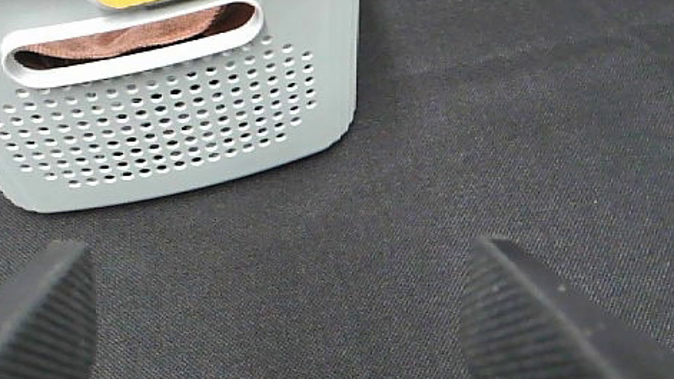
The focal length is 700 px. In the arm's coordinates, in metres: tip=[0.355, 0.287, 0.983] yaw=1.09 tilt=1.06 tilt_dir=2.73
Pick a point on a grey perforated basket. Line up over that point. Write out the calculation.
Grey perforated basket: pixel (178, 113)
Spot straight below the gripper: below the image
Offset right in the image ≈ -0.069 m
Offset up in the image ≈ 0.187 m
Image right, in the arm's axes = (cos(yaw), sin(yaw)) = (cos(1.09), sin(1.09)) = (0.462, 0.887)
Image up, in the arm's axes = (-sin(yaw), cos(yaw)) = (-0.887, 0.462)
Move = offset right * image right + offset up * image up = -0.069 * (0.462, 0.887) + 0.187 * (-0.887, 0.462) = (-0.198, 0.025) m
New position = tip + move = (0.355, 0.287) + (-0.198, 0.025) = (0.157, 0.312) m
Length of the move = sqrt((-0.198)^2 + 0.025^2) = 0.200 m
Lined up before the move (within 0.02 m)? 0.200 >= 0.02, so no
